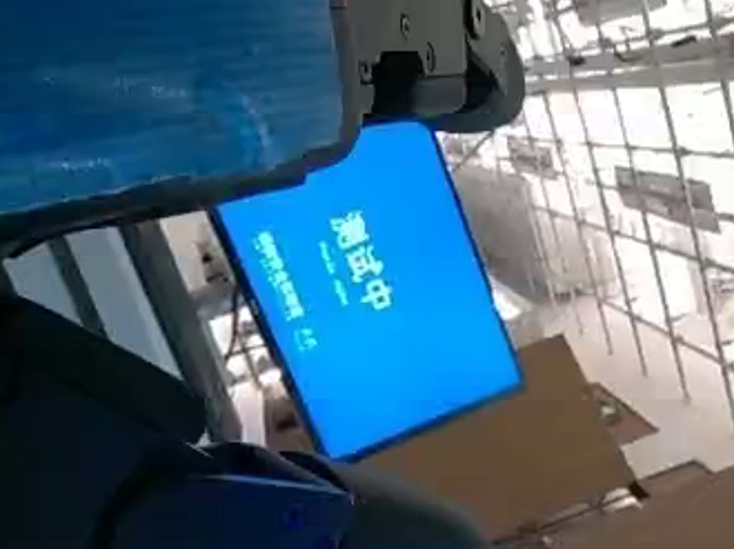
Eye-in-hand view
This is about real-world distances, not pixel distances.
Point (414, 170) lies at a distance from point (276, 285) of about 0.26 meters.
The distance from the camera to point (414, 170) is 1.30 meters.
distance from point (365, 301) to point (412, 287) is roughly 0.07 meters
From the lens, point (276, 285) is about 1.26 meters away.
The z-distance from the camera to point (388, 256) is 1.30 meters.
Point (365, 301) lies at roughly 1.30 meters from the camera.
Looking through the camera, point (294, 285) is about 1.27 meters away.
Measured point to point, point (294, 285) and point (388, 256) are 0.15 meters apart.
